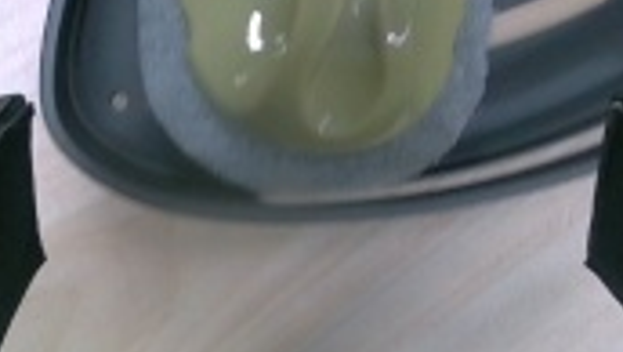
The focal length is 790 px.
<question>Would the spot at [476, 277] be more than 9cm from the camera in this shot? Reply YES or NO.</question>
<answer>YES</answer>
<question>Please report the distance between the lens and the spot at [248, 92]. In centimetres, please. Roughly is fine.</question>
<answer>16cm</answer>
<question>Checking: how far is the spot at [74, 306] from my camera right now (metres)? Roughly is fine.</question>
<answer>0.20m</answer>
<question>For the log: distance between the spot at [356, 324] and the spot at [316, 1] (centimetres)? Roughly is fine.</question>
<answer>10cm</answer>
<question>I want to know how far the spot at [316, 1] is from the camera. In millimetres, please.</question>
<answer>149mm</answer>
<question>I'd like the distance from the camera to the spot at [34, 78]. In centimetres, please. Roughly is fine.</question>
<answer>18cm</answer>
